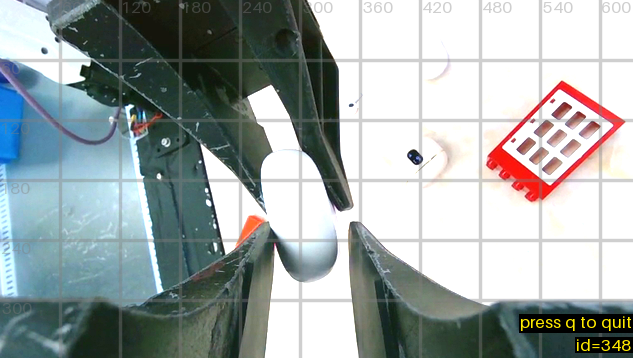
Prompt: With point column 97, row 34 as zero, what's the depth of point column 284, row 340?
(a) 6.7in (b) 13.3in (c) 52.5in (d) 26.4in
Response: b

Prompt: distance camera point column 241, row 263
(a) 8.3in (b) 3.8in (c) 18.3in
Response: b

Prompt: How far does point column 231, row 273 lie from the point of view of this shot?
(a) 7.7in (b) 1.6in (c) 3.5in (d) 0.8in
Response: c

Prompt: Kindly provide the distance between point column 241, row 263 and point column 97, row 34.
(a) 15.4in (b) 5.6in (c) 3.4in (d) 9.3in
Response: c

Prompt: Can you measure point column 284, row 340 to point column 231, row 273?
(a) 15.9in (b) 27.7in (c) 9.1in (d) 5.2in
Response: a

